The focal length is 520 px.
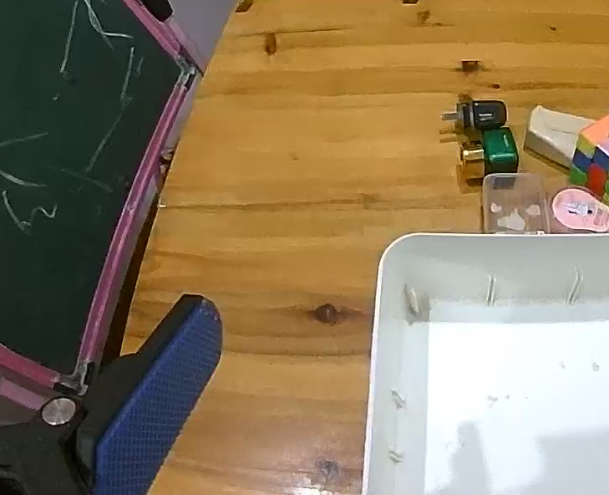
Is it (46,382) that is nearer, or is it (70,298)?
(46,382)

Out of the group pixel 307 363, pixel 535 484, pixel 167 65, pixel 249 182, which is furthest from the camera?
pixel 167 65

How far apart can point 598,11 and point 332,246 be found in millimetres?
419

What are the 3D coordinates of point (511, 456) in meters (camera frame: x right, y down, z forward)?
(0.124, 0.141, 0.297)

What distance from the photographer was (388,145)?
1.450 ft

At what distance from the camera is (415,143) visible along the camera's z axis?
43.7cm

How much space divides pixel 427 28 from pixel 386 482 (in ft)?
1.478

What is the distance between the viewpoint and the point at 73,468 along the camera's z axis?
0.070m

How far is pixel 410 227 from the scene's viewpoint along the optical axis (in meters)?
0.398

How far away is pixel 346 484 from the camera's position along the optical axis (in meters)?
0.316

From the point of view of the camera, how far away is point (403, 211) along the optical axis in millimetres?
406

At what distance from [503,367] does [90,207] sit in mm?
492

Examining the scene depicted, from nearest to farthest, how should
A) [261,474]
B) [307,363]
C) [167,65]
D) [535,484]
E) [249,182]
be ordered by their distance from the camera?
[535,484], [261,474], [307,363], [249,182], [167,65]

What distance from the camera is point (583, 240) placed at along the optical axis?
270 mm

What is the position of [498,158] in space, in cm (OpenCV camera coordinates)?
(14.7, -6.6, 36.7)

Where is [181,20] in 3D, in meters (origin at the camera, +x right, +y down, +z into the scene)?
(-0.340, -0.557, 1.210)

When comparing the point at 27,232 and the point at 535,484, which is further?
the point at 27,232

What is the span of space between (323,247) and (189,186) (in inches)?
5.75

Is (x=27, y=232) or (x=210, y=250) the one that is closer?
(x=210, y=250)

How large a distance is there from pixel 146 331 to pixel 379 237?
8.02 inches

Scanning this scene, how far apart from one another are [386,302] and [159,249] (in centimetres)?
22.8

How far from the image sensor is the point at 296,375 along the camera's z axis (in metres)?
0.360

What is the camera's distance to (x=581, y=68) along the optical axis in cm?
44.1
